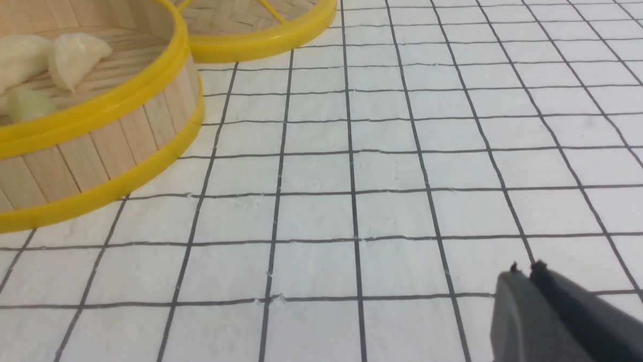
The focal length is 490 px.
Input: Say the depth of the spot at (x=580, y=311). I need it in centimeters.
Output: Around 8.9 centimetres.
Input: Depth estimate for the dumplings at (x=42, y=58), please. I need it in centimeters.
Output: It's roughly 37.7 centimetres from the lens.
Input: Which sits closer to the camera, the spot at (x=117, y=233) or the spot at (x=502, y=84), in this frame?
Output: The spot at (x=117, y=233) is the nearer one.
Input: More than 9.9 centimetres between the camera and the spot at (x=257, y=353)?
Output: Yes
Input: Work out how far the spot at (x=3, y=242) is from the camera's viewpoint. I need it in centimeters.
Output: Maybe 29.3 centimetres.
Input: What's the distance to the spot at (x=528, y=156) from the camera position? I need it in centimeters.
Output: The camera is 32.9 centimetres from the spot at (x=528, y=156).
Input: Tell me how far it is between the spot at (x=580, y=311) and the dumplings at (x=42, y=58). I need it in centimeters.
Output: It's about 40.3 centimetres.
